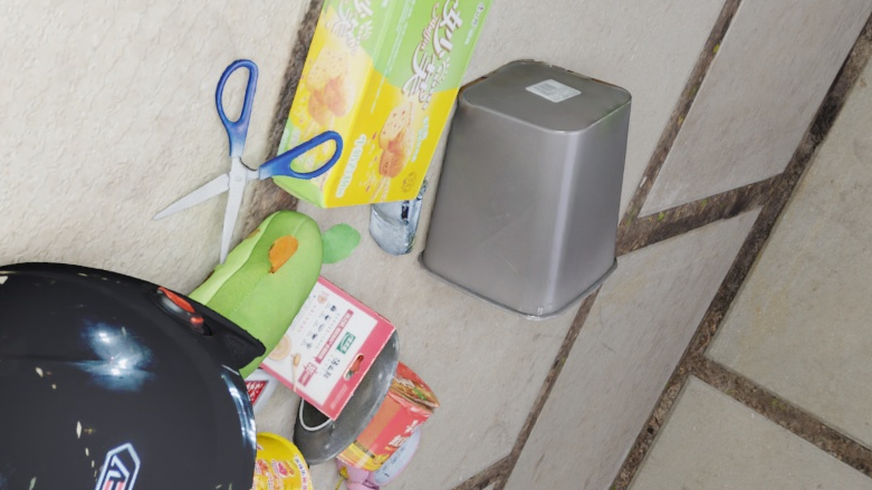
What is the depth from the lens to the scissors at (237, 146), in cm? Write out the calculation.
Edge pixels: (329, 131), (220, 261)
True size across the view ≈ 13.9 cm
Size in the image = √((329 − 220)² + (261 − 131)²) = 170 px
Focal length ≈ 1020 px
Distance = focal length × true size / size in the image = 1020 × 13.9 / 170 = 83.4 cm
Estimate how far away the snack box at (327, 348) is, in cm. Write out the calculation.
Edge pixels: (359, 300), (296, 394)
True size across the view ≈ 11.5 cm
Size in the image = √((359 − 296)² + (394 − 300)²) = 113 px
Distance = focal length × true size / size in the image = 1020 × 11.5 / 113 = 103.8 cm
